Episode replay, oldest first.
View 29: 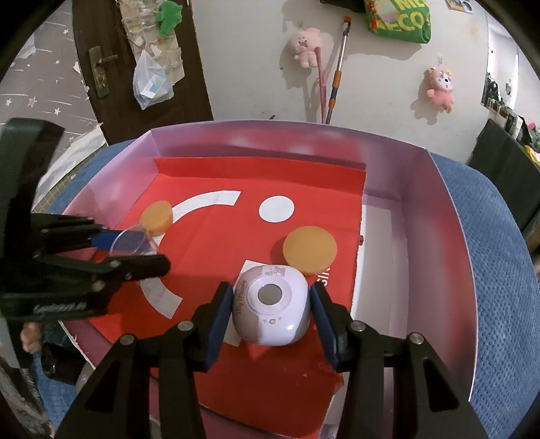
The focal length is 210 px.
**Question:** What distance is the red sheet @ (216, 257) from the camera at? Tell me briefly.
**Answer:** 16.5 cm or so.

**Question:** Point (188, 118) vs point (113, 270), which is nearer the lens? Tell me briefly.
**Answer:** Point (113, 270), by the look of it.

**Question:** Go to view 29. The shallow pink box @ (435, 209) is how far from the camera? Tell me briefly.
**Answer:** I'd say 10.9 cm.

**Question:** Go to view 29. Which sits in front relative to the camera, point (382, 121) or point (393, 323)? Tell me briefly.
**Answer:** That's point (393, 323).

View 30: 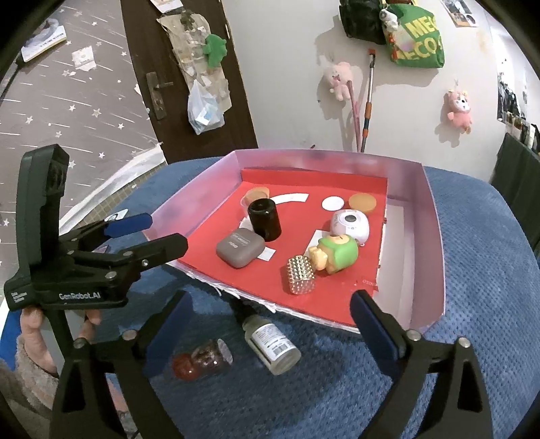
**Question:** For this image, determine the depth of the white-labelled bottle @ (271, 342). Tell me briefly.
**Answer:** Its depth is about 14.2 cm.

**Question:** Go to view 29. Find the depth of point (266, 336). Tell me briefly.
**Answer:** Roughly 10.0 cm from the viewpoint.

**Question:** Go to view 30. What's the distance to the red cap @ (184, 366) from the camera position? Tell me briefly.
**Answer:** It's roughly 13.9 cm from the lens.

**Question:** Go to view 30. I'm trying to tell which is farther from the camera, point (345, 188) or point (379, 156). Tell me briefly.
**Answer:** Point (345, 188) is farther.

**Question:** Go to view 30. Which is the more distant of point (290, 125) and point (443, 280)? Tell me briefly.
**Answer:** Point (290, 125), I'd say.

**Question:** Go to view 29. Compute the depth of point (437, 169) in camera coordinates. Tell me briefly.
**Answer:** It's roughly 10.8 cm from the lens.

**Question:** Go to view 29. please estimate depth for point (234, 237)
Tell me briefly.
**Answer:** Around 17.5 cm.

